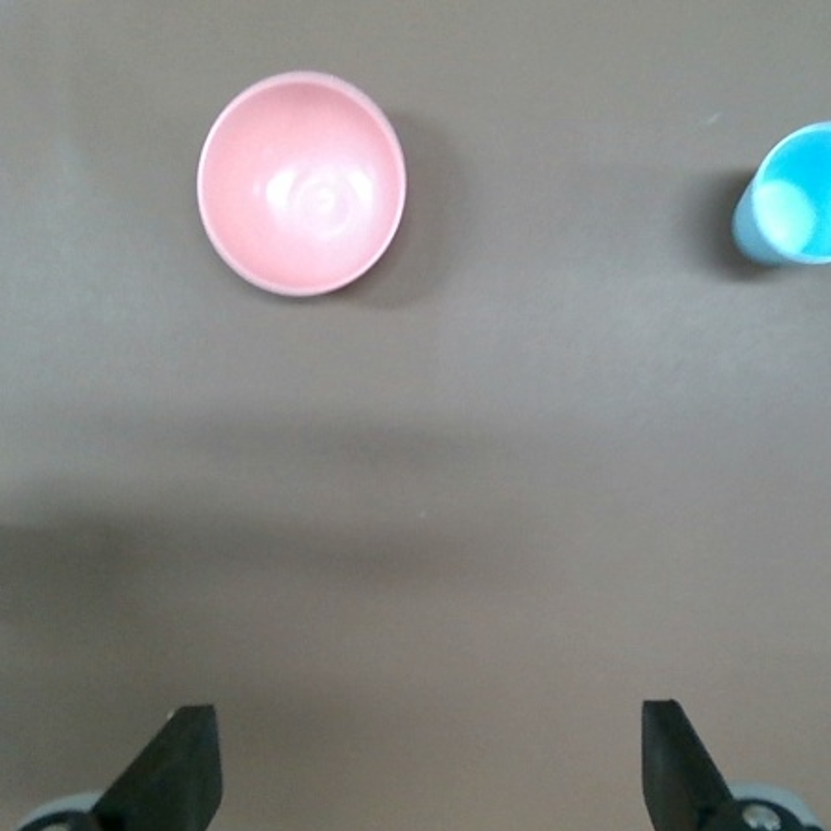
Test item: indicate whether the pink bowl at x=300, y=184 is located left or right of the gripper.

With respect to the fingers, the pink bowl at x=300, y=184 is located on the left.

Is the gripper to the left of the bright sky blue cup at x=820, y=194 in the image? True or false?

True.

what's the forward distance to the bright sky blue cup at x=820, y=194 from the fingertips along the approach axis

The fingertips would draw level with the bright sky blue cup at x=820, y=194 after a forward move of 32.6 cm.

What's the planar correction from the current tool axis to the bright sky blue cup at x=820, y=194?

The in-plane displacement from the gripper axis to the bright sky blue cup at x=820, y=194 amounts to 23.7 cm right and 19.0 cm up.

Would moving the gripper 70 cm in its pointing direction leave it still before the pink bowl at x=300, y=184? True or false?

False.

